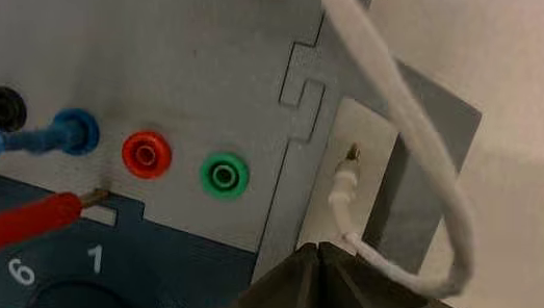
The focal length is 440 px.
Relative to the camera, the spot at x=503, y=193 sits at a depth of 0.14 meters.
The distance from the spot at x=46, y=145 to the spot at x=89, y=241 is 0.04 meters.
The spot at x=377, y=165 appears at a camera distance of 0.12 meters.
